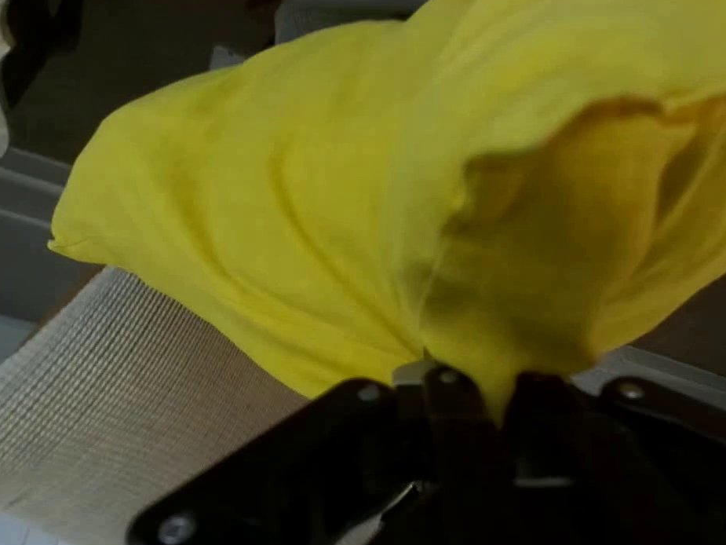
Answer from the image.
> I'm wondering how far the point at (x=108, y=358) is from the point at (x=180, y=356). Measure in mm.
58 millimeters
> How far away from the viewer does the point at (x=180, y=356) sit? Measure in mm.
489 millimeters
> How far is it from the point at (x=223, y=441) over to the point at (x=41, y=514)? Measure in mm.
161 millimeters
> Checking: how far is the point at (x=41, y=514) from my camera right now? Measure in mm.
495 millimeters
